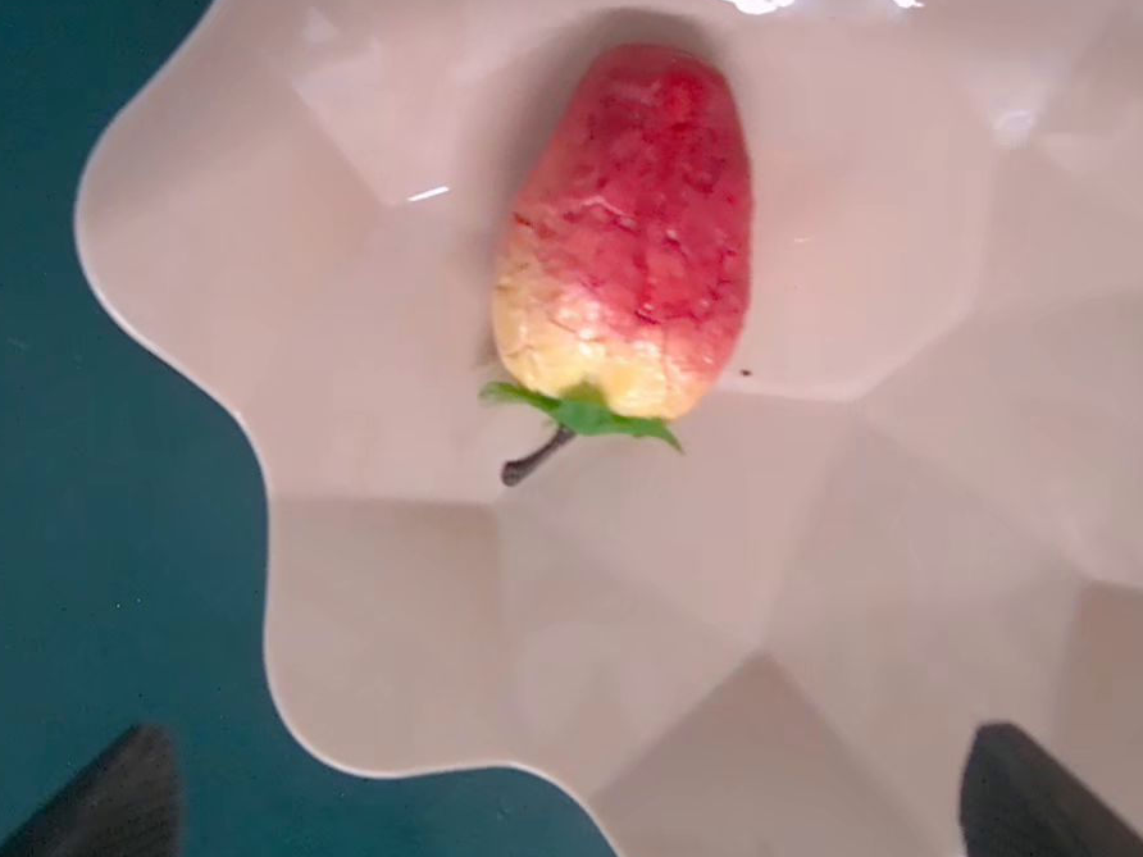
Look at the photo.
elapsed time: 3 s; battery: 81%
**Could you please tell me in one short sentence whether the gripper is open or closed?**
The gripper is open.

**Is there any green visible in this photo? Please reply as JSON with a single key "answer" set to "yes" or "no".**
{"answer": "yes"}

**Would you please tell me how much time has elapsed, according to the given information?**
3 seconds

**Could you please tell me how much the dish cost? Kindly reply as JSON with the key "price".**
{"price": "can't tell from the photo"}

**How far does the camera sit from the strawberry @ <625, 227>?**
6.1 in

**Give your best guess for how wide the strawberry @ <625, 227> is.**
1.9 in

